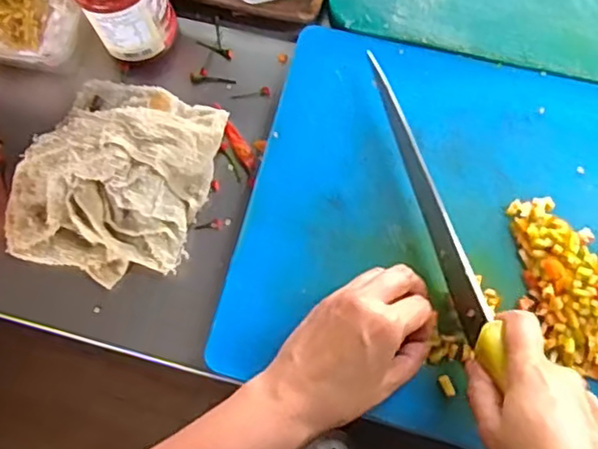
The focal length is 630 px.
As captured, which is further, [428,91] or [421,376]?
[428,91]

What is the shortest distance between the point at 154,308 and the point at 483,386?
0.830 feet

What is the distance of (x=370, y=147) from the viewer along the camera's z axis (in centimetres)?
51.5

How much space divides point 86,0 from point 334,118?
0.710ft

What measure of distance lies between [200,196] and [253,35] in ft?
0.530

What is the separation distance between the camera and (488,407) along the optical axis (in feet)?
1.318

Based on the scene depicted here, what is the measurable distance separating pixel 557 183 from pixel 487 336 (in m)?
0.160

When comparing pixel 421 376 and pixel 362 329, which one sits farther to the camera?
pixel 421 376

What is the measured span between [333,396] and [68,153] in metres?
0.271

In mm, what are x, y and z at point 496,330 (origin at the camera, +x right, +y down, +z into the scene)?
(126, 66, 420)

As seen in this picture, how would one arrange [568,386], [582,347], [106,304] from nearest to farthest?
[568,386] < [582,347] < [106,304]

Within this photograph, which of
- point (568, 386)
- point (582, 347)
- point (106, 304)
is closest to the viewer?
point (568, 386)

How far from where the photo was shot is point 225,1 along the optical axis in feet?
1.829

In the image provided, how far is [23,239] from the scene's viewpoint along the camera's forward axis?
0.506 metres

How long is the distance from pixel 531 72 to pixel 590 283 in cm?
17.9

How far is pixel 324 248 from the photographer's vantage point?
0.497 meters

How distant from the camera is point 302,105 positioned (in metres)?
0.524

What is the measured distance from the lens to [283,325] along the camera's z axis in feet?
1.579

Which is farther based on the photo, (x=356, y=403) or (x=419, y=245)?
(x=419, y=245)

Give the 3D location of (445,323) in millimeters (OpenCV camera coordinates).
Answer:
(108, 71, 483)

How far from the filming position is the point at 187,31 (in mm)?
567

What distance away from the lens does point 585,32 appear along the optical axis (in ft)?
1.729

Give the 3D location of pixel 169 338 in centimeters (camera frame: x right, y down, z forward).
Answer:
(-10.2, 8.6, 49.9)
